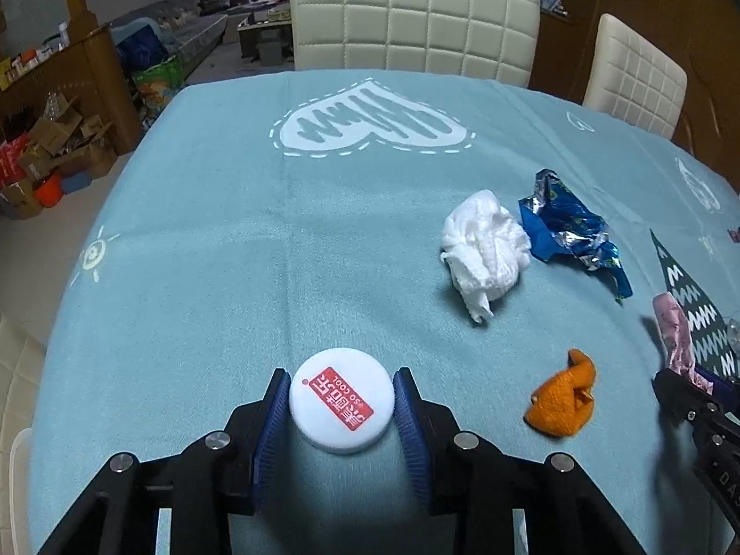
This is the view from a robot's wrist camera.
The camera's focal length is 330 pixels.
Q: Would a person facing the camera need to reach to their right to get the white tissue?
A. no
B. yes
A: A
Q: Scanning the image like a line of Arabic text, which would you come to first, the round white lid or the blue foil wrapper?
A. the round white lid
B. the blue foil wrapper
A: B
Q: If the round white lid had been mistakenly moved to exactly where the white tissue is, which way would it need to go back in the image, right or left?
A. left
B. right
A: A
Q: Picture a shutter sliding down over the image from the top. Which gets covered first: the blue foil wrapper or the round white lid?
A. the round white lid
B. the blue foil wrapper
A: B
